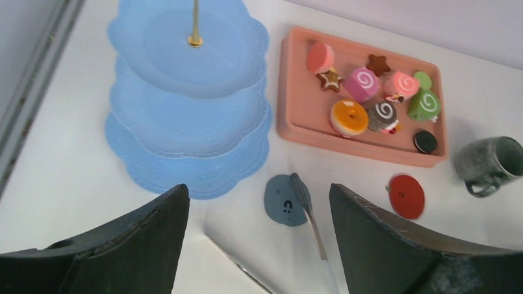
The gripper tips — how far from the pink tray at (304,126) (centimeters)?
Answer:
36.8cm
Estimate the left/right move needed to align the gripper with the orange-topped pastry at (347,115). Report lengths in centimeters.
Answer:
right: 15.3cm
how far ahead along the gripper direction is the orange-topped pastry at (347,115)
Report lengths in centimeters.
Answer:
28.8cm
